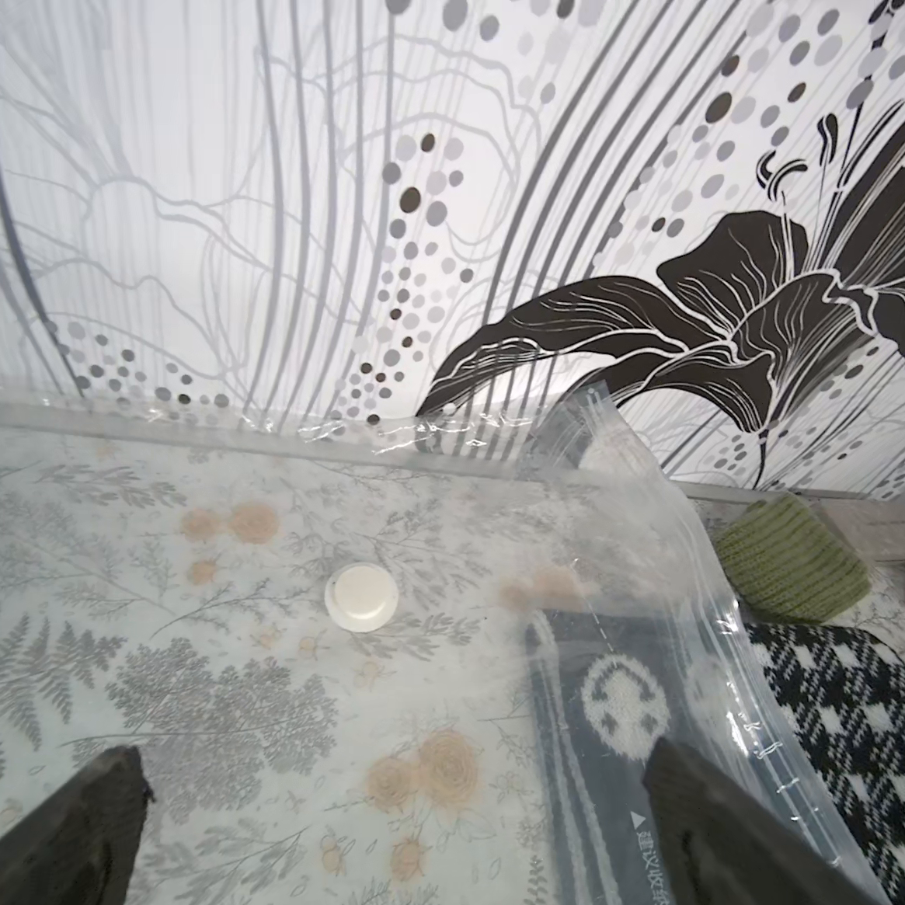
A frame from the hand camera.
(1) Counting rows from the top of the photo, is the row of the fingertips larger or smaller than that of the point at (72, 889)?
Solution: The row number is smaller for the fingertips.
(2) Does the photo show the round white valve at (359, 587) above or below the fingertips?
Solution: The round white valve at (359, 587) appears above the fingertips in the photo.
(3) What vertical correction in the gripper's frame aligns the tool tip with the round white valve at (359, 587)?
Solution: For the arm to point straight at the round white valve at (359, 587), its up/down shift in the gripper's frame is 15.8 centimeters down.
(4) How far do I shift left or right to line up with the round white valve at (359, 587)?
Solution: 2.0 centimeters to the left to line up with the round white valve at (359, 587).
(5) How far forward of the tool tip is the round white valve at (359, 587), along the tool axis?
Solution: Approximately 24.4 centimeters.
